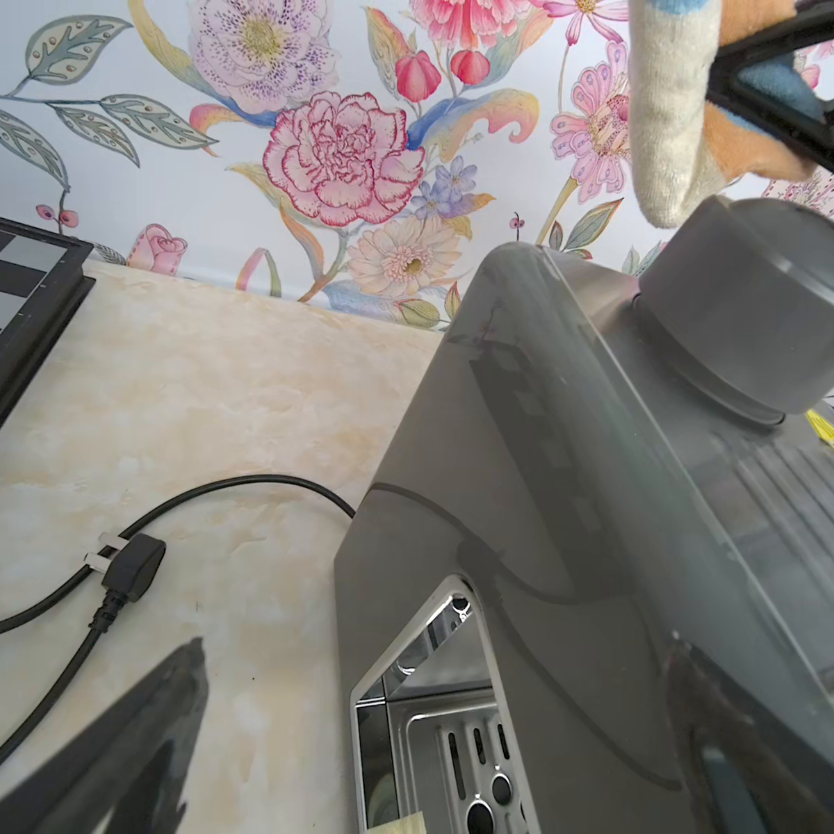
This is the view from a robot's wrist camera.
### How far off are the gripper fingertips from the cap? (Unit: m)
Roughly 0.131 metres.

